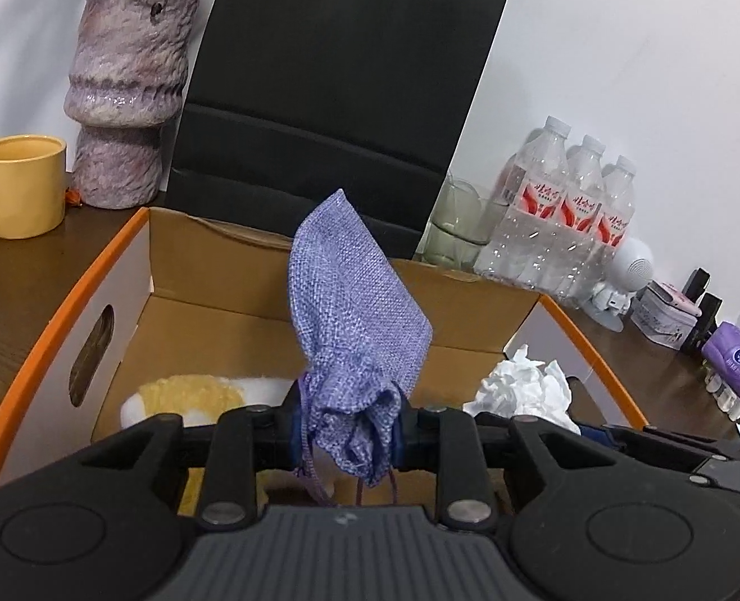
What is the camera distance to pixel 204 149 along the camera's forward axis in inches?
13.64

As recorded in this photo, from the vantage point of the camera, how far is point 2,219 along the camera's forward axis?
0.850 feet

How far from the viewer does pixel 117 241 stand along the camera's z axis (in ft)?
0.673

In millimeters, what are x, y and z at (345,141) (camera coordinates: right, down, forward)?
(-21, -143, 359)

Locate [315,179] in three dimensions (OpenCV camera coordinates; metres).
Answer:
(-0.050, -0.112, 0.374)

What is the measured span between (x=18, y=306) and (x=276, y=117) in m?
0.268

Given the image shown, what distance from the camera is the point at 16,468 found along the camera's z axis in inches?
3.85

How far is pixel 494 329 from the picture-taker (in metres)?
0.359

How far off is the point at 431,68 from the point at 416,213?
0.138 metres

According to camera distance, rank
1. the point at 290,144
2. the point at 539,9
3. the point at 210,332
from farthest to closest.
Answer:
the point at 539,9 > the point at 290,144 > the point at 210,332

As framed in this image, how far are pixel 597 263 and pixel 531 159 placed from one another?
0.609 feet

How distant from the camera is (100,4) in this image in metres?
0.251

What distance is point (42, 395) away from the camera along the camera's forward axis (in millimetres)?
123

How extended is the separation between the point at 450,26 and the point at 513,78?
165 millimetres

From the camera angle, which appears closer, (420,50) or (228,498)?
(228,498)

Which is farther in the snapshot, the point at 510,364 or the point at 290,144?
the point at 290,144

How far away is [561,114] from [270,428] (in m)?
0.524

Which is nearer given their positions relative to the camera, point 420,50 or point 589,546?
point 589,546

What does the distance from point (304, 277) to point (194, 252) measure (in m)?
0.159

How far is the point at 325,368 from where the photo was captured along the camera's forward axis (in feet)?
0.425

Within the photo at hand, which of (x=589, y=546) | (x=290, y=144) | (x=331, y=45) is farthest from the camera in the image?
(x=290, y=144)

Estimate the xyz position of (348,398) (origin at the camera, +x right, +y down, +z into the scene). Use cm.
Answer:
(-0.6, 2.8, 11.9)

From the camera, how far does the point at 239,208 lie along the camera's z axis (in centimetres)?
37.9
